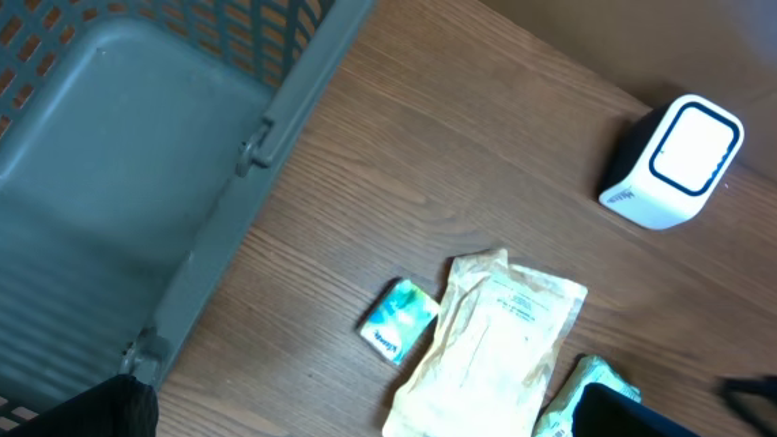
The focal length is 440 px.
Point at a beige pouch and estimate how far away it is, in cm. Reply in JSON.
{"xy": [468, 400], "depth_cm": 43.6}
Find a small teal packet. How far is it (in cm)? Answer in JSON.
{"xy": [404, 312], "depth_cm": 44.0}
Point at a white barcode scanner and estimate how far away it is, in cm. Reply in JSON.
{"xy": [682, 142], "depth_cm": 45.8}
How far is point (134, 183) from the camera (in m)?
0.421
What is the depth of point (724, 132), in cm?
45.6
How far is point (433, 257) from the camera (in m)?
0.483
